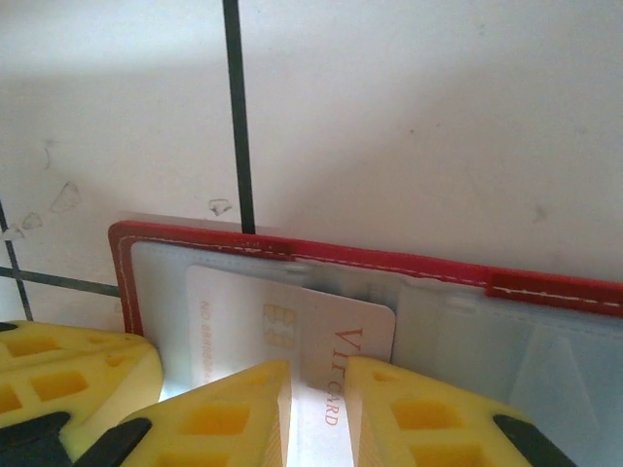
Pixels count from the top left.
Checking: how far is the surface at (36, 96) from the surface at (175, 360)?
Approximately 8.7 cm
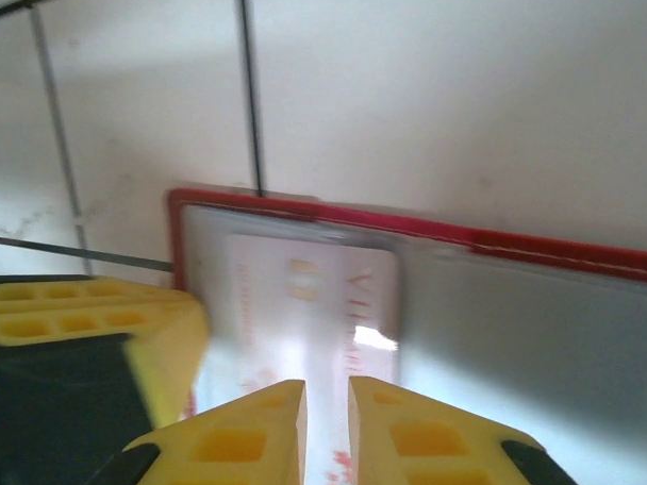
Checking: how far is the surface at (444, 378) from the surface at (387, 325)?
Approximately 1.9 cm
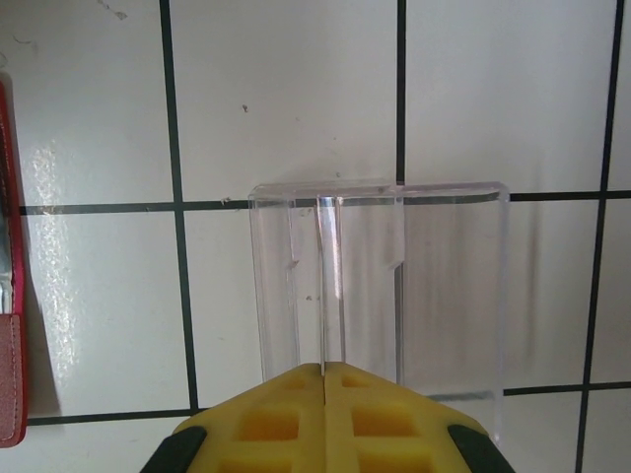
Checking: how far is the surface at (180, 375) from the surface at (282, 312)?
Approximately 5.7 cm
